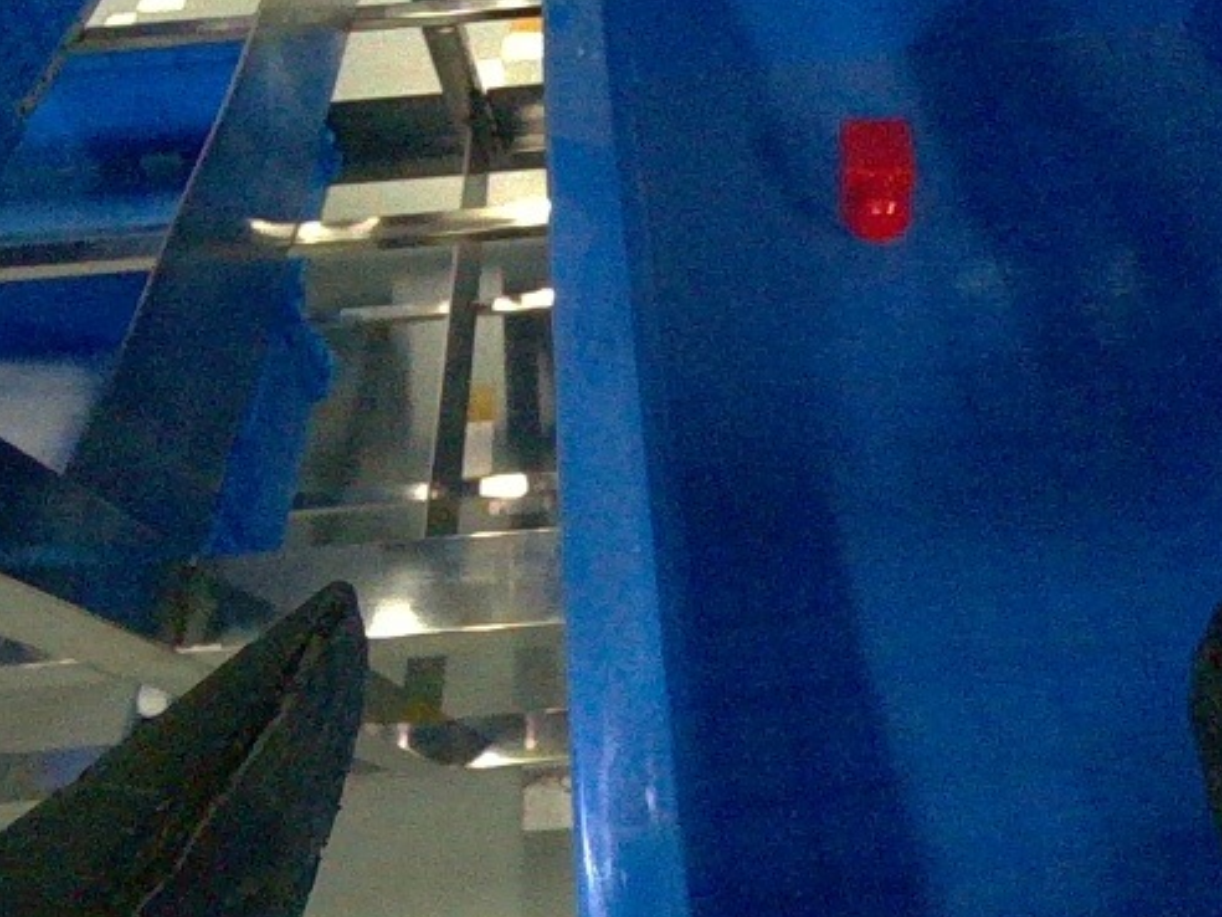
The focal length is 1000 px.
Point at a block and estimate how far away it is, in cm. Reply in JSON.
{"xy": [875, 182], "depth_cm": 45.3}
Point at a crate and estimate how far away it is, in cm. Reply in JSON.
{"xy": [622, 525], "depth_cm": 19.3}
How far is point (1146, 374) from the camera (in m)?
0.42
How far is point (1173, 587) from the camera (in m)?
0.36
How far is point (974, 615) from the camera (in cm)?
35.5
